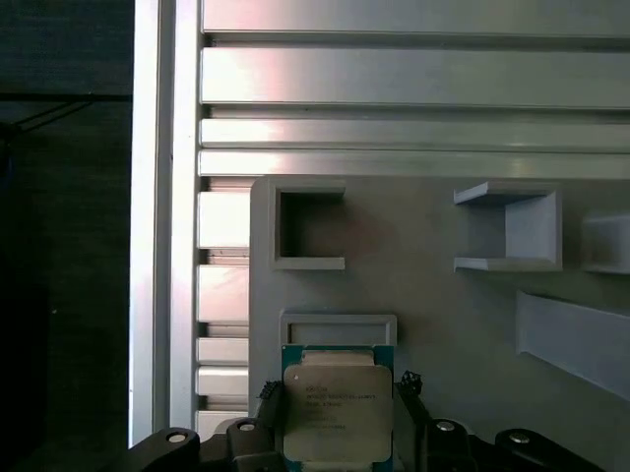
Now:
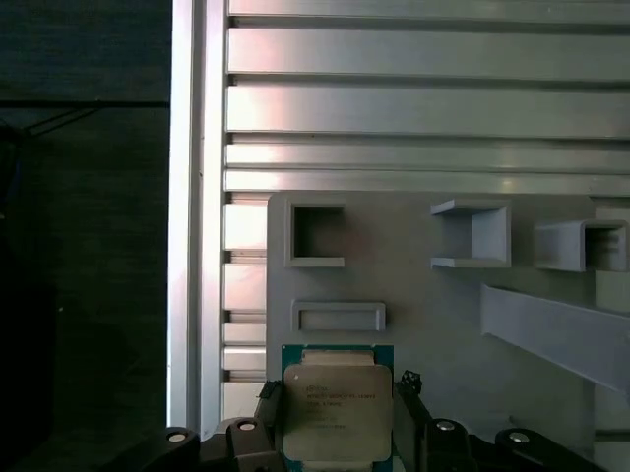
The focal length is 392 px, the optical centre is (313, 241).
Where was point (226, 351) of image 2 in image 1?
[201, 372]
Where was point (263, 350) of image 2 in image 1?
[245, 371]
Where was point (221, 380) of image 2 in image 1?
[195, 408]
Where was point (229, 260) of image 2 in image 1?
[206, 260]
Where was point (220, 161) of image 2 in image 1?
[194, 140]
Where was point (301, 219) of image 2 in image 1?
[291, 209]
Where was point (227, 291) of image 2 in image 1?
[202, 299]
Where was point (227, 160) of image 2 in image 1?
[203, 139]
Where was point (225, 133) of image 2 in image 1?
[200, 105]
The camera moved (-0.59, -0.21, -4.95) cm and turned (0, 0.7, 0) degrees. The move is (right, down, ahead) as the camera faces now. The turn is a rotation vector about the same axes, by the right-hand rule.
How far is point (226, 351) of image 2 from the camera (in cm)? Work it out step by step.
Same point in image 1: (201, 372)
Lens distortion: small
Without the rotation = (201, 372) rotated by (0, -0.7, 0) degrees = (196, 372)
Disparity in x = 196 - 226 = -30 px
Pixels from centre = 196 - 313 = -117 px
Depth = (focal length · move right - pixels from centre · move ahead) / disparity = (392 · (-0.59) - (-117) · (-4.95)) / (-30) = (-231.28 - 579.15) / (-30) = -810.43 / (-30) = 27.0 cm
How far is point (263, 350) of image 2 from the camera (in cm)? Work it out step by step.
Same point in image 1: (245, 371)
Lens distortion: small
Without the rotation = (245, 371) rotated by (0, -0.7, 0) degrees = (240, 371)
Disparity in x = 240 - 263 = -23 px
Pixels from centre = 240 - 313 = -73 px
Depth = (focal length · move right - pixels from centre · move ahead) / disparity = (392 · (-0.59) - (-73) · (-4.95)) / (-23) = (-231.28 - 361.35) / (-23) = -592.63 / (-23) = 25.8 cm
